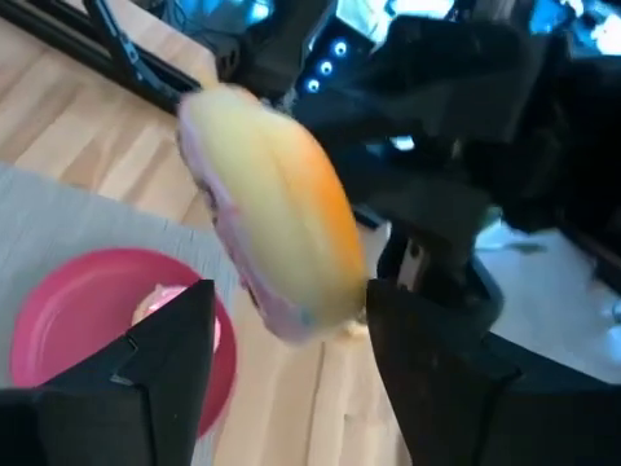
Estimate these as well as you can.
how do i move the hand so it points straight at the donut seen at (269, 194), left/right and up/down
0.01 m to the left, then 0.03 m up

